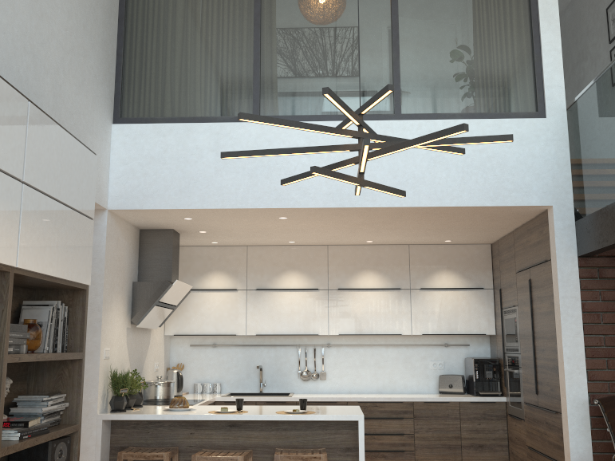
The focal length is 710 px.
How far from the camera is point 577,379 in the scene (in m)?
5.23

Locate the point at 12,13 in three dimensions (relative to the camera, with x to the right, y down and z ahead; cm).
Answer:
(-163, -119, 385)

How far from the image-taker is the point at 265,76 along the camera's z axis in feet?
18.8

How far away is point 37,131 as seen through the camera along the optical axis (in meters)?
3.36

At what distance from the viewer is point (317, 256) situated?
752 cm

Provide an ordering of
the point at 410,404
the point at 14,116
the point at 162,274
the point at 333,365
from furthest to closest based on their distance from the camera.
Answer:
1. the point at 333,365
2. the point at 410,404
3. the point at 162,274
4. the point at 14,116

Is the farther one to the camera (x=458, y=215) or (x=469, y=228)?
(x=469, y=228)

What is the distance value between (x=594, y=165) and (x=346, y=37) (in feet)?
7.13

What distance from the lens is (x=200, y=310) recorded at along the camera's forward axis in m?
7.47

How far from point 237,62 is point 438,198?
196 cm

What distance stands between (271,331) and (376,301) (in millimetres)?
1144

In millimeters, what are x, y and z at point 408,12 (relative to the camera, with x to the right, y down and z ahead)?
(826, -1794, 5773)

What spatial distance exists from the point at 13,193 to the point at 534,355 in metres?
4.46

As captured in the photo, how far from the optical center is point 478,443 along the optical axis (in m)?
6.92

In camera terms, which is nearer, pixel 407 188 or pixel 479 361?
pixel 407 188

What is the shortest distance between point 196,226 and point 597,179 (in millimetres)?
3346

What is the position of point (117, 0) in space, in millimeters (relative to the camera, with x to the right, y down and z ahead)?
(-1576, -1910, 5803)

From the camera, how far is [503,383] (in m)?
7.06

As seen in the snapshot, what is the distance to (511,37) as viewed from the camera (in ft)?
18.7

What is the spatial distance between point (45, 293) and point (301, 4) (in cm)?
318

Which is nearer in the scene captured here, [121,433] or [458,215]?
[121,433]

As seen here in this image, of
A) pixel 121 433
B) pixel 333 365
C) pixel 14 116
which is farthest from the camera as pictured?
pixel 333 365

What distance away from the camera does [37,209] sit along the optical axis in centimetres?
335
